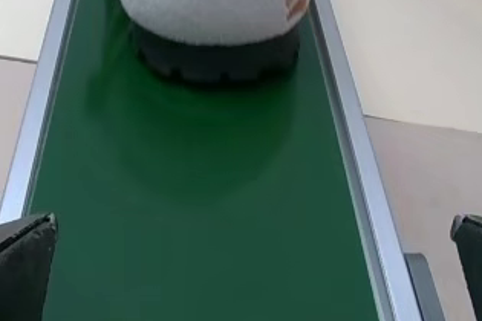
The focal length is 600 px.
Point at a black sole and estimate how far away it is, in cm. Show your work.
Position in the image: (188, 63)
Endpoints: (138, 54), (295, 55)
Size in the image = √((295 - 138)² + (55 - 54)²) = 157 px
Real size ≈ 4.6 cm
Depth = focal length × real size / size in the image = 600 × 4.6 / 157 = 17.6 cm
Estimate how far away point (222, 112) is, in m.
0.162
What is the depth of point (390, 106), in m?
0.270
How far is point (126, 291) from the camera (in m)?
0.124
